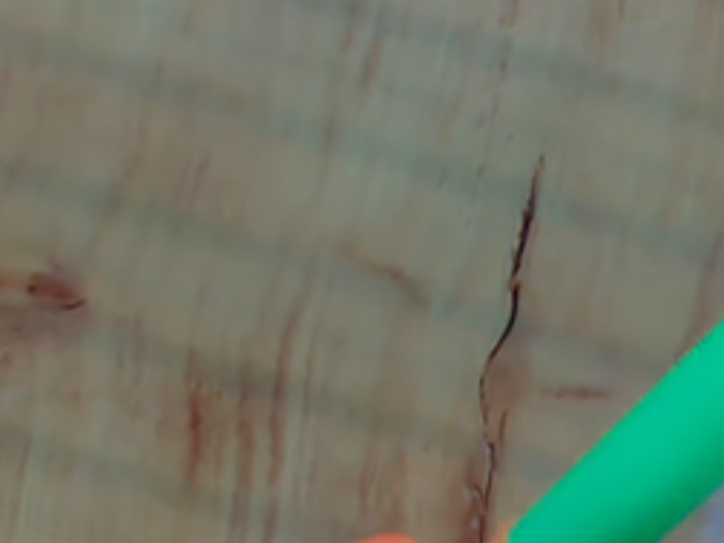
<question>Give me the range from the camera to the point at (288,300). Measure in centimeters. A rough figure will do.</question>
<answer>41</answer>
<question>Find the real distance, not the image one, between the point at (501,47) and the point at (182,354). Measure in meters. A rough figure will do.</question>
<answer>0.14</answer>
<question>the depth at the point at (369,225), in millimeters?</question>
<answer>405</answer>
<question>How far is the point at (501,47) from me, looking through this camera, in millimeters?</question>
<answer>402</answer>
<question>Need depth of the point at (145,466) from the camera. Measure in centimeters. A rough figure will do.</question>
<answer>41</answer>
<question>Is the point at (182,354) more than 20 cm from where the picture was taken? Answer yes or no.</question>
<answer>yes</answer>
